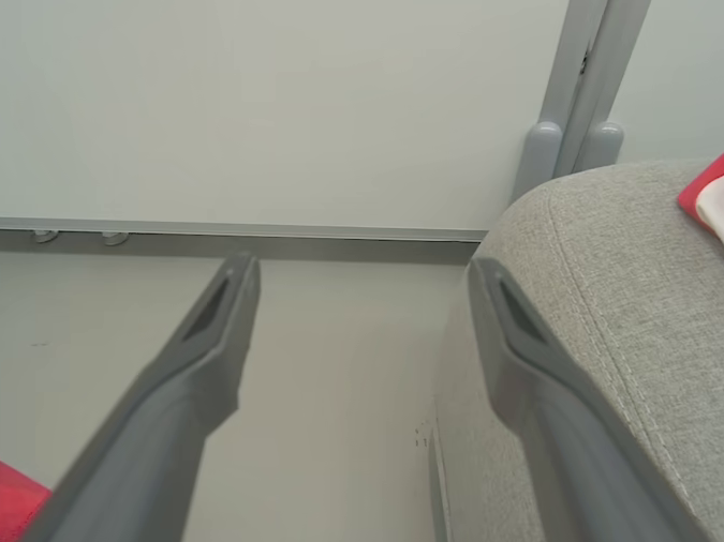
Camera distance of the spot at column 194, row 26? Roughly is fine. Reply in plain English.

Looks like 54 cm.

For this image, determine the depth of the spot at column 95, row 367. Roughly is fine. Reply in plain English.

Approximately 59 cm.

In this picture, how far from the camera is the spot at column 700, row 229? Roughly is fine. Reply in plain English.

About 26 cm.

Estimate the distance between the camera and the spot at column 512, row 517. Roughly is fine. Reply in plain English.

I'd estimate 24 cm.

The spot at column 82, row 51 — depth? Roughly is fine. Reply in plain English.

It's roughly 56 cm from the lens.

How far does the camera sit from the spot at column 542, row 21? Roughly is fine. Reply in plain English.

Roughly 53 cm.

